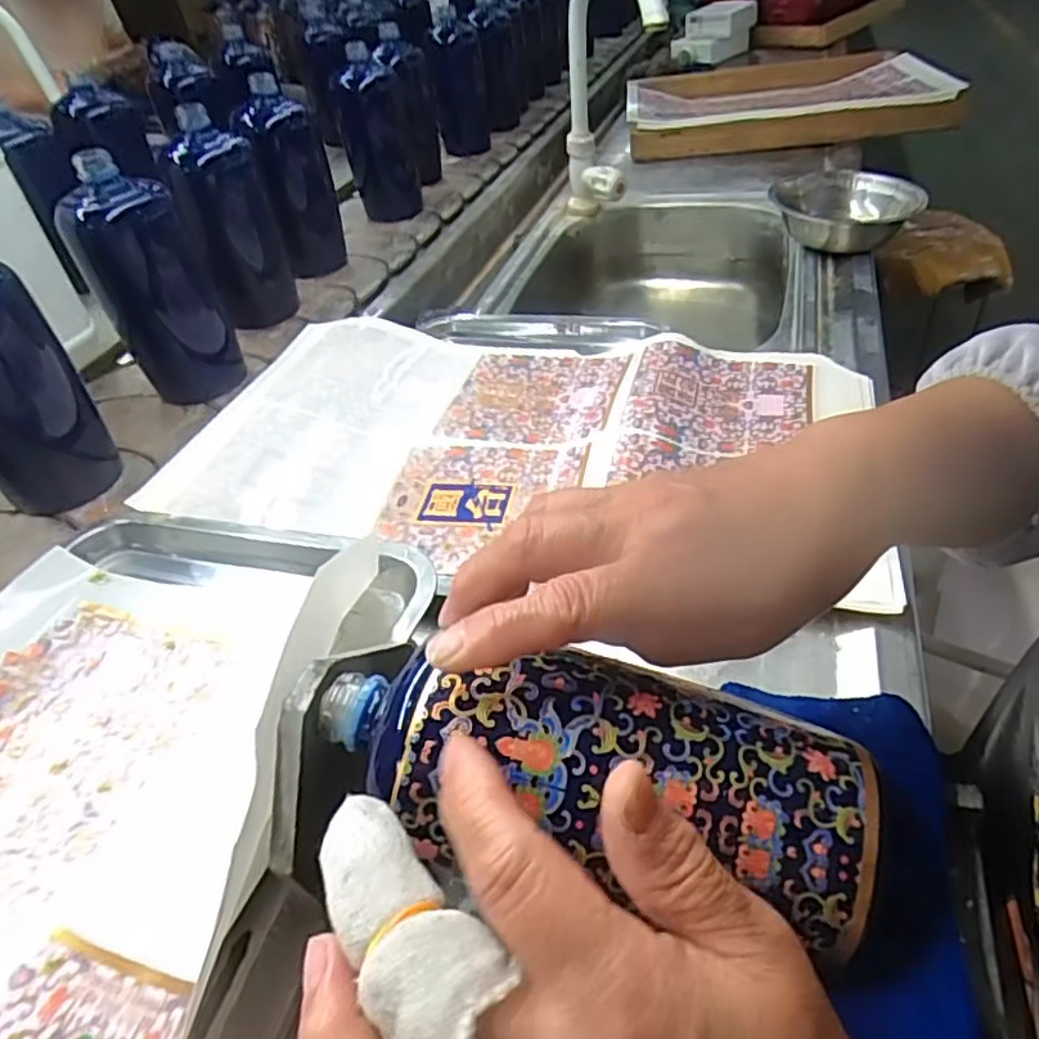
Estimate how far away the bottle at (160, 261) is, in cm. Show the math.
Edge pixels: (81, 149), (208, 403)
Real size ≈ 23.4 cm
Size in pixels = √((208 - 81)² + (403 - 149)²) = 284 px
Focal length ≈ 720 px
Depth = focal length × real size / size in pixels = 720 × 23.4 / 284 = 59.3 cm
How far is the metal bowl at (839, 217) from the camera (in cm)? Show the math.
Edge pixels: (769, 198), (928, 198)
Real size ≈ 17.7 cm
Size in pixels = 928 - 769 = 159 px
Depth = focal length × real size / size in pixels = 720 × 17.7 / 159 = 80.2 cm
